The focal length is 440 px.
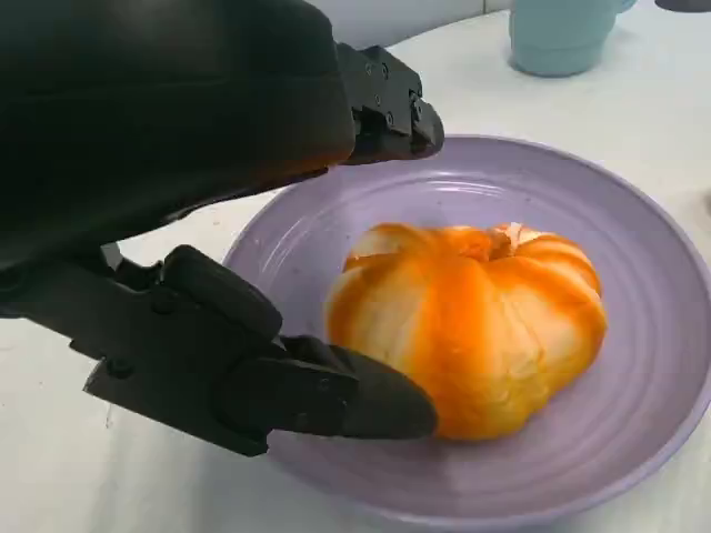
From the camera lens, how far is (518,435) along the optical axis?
15.6cm

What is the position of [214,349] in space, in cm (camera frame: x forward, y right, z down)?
(8.6, -2.9, 1.6)

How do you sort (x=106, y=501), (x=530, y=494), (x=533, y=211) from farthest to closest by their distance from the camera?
1. (x=533, y=211)
2. (x=106, y=501)
3. (x=530, y=494)

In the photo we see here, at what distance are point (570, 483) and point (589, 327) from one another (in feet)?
0.164

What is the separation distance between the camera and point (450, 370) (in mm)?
131

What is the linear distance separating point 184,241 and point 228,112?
0.231 meters

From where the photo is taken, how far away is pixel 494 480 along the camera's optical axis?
0.145m

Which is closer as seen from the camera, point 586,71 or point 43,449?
point 43,449

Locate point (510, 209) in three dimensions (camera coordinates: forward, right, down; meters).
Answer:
(0.236, 0.080, -0.032)

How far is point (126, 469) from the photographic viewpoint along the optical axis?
0.591 ft

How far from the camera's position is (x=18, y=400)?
0.690ft

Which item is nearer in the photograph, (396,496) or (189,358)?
(189,358)

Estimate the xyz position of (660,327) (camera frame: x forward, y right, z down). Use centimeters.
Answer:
(17.1, 11.8, 2.3)

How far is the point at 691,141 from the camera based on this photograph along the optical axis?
0.264 metres

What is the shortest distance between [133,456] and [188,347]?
5.30 inches

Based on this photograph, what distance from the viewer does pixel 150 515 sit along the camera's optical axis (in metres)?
0.166

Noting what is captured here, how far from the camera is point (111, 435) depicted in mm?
191

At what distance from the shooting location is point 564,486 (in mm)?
136

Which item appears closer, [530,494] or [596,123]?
[530,494]

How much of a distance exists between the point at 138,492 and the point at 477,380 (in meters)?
0.142

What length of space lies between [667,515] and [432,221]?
6.23 inches

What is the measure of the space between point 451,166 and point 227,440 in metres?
0.209

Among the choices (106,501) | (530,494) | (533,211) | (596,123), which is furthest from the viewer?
(596,123)
